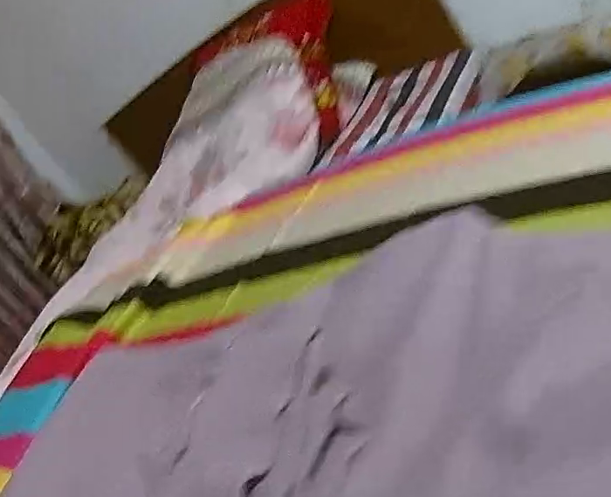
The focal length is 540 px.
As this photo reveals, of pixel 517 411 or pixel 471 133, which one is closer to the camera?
pixel 517 411

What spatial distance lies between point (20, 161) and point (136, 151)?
0.628 metres

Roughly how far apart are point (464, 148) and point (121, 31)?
6.321ft

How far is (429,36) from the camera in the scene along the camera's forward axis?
5.088 feet

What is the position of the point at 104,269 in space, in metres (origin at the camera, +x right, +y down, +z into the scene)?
(-0.561, 0.041, 1.446)

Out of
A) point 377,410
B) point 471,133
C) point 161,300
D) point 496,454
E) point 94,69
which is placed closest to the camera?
point 496,454

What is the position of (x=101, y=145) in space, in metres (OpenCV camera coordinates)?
(-0.932, -0.513, 2.369)

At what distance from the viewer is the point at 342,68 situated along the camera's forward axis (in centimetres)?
161.0

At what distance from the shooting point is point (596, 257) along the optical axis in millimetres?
215

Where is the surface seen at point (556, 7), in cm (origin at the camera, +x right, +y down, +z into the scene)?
(70.3, -74.5, 135.1)

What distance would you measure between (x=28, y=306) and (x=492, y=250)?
2342 millimetres

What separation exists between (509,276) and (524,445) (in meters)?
0.095

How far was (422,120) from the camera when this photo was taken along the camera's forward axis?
3.962 ft

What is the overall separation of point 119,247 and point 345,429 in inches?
56.68

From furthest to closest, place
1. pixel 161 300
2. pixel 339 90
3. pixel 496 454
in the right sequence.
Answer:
pixel 339 90 > pixel 161 300 > pixel 496 454

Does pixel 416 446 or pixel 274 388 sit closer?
pixel 416 446

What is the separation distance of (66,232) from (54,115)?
0.620m

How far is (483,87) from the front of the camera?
1.269 metres

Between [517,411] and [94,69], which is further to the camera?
[94,69]

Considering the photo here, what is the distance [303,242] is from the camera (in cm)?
46.7

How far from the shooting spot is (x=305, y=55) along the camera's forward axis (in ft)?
4.795

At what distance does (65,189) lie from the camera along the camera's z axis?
2.518 metres

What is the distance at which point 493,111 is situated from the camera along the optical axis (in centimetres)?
48.7
